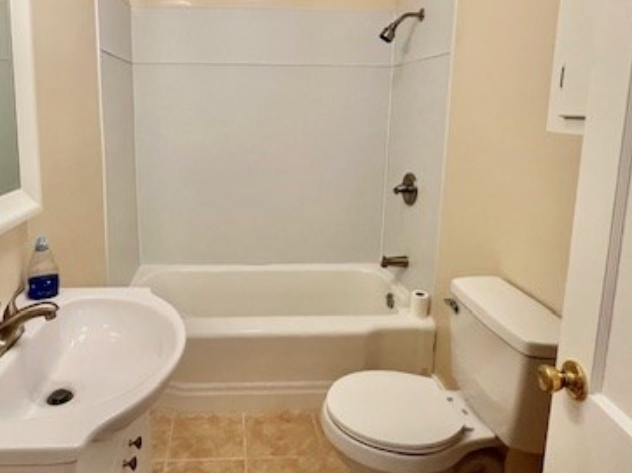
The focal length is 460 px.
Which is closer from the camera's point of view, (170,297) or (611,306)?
(611,306)

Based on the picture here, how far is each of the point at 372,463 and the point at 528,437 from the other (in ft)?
1.36

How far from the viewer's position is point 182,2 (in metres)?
2.23

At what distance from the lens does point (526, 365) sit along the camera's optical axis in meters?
1.32

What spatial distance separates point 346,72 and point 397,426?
1809 mm

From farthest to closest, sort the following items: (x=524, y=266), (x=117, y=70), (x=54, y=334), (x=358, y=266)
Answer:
(x=358, y=266) > (x=117, y=70) > (x=524, y=266) > (x=54, y=334)

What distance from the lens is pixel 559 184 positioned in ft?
4.54

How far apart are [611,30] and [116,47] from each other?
6.30 feet

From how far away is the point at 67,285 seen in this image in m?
1.46

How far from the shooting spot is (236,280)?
106 inches

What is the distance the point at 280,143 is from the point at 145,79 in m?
0.84

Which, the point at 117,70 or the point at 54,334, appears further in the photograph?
the point at 117,70

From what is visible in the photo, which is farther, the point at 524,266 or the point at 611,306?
the point at 524,266

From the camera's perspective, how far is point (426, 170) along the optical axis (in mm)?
2198

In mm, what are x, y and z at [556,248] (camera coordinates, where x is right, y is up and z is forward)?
(657, -17, 1423)

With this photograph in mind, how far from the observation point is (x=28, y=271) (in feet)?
3.73

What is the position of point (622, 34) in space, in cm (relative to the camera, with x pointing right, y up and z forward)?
(44, 30, 70)

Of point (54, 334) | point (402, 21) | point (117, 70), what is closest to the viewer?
point (54, 334)

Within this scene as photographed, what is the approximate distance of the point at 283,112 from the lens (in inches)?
99.2

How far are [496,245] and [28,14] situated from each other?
159cm

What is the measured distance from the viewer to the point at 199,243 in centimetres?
265

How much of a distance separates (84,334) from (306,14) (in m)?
1.99

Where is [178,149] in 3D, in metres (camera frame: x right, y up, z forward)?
(-0.79, 0.50, 2.47)
